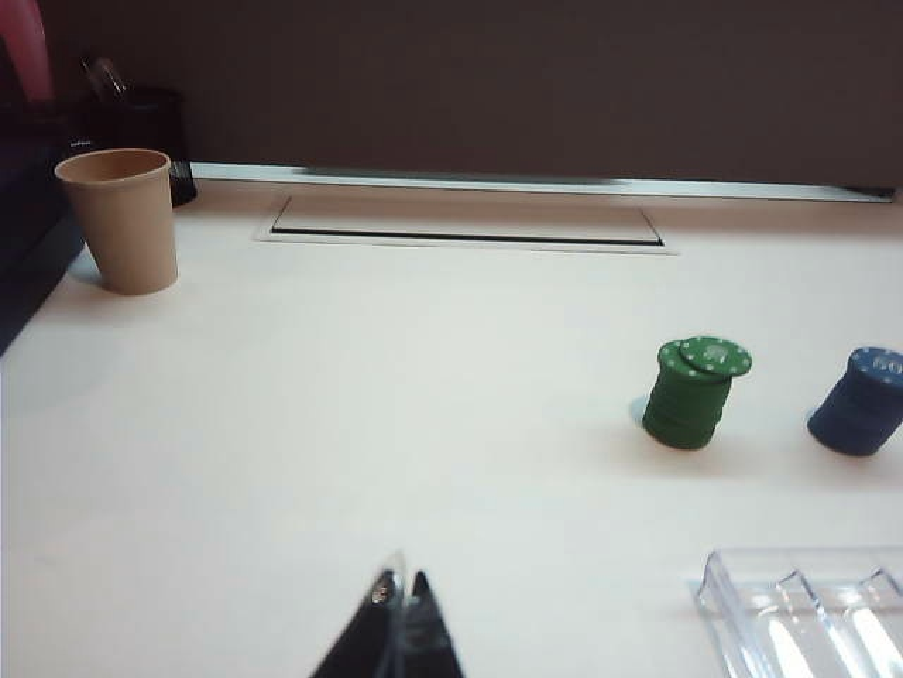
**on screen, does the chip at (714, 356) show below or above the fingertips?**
above

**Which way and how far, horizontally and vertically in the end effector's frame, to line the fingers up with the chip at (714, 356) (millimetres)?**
right: 145, down: 100

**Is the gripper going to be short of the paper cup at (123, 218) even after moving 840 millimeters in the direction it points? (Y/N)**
N

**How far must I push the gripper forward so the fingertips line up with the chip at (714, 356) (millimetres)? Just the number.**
243

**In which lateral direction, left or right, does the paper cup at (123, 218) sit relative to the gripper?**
left

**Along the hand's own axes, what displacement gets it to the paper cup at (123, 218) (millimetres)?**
left: 235, down: 65, forward: 373

